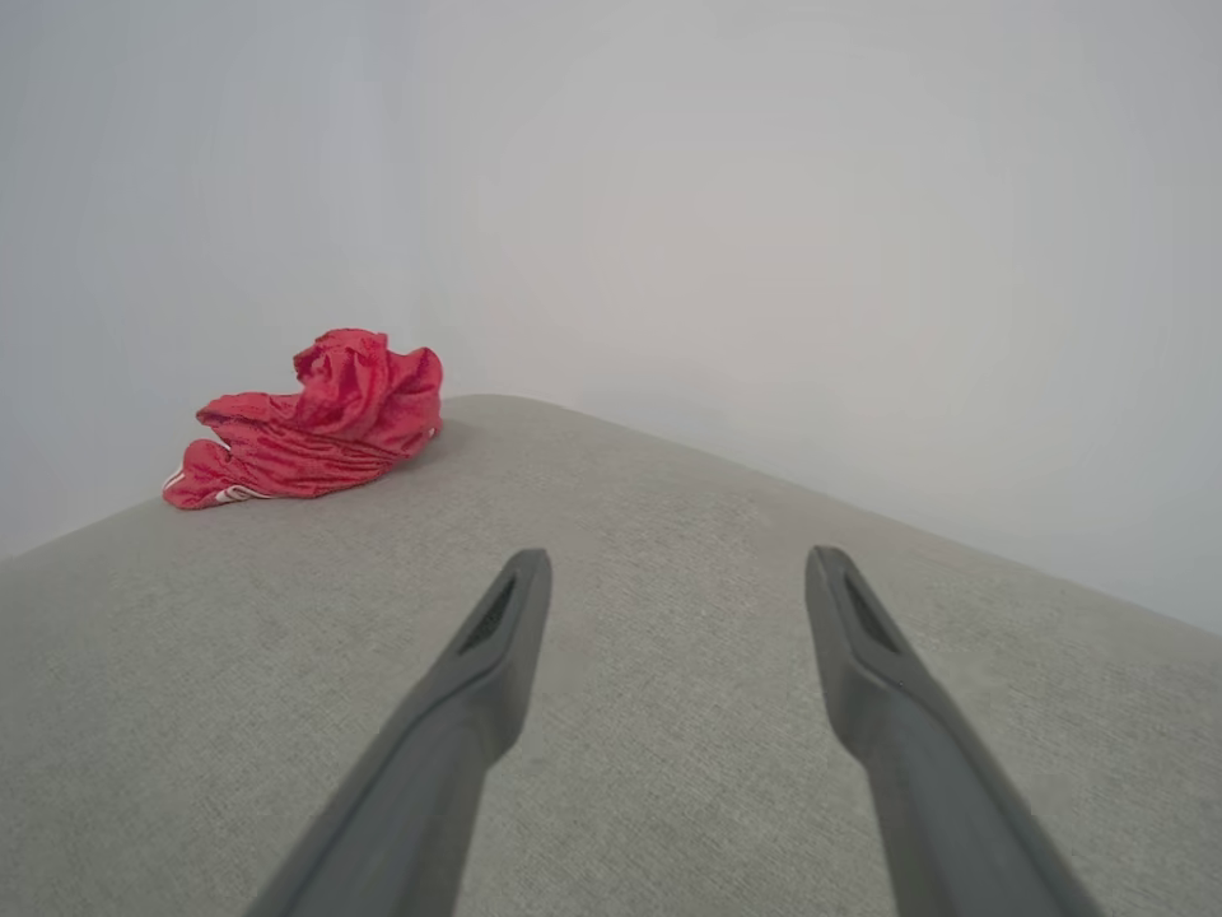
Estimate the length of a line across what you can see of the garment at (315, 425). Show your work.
Actual size ≈ 21.6 cm
Edge pixels: (177, 506), (436, 356)
Size in pixels = √((436 - 177)² + (506 - 356)²) = 299 px
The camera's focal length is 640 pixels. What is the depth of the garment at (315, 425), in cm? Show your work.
Depth = focal length · actual size / size in pixels = 640 · 21.6 / 299 = 46.2 cm
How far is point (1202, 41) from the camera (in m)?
0.372
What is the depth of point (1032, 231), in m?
0.461
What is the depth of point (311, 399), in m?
0.416
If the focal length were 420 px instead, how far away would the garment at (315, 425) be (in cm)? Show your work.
Depth = focal length · actual size / size in pixels = 420 · 21.6 / 299 = 30.3 cm
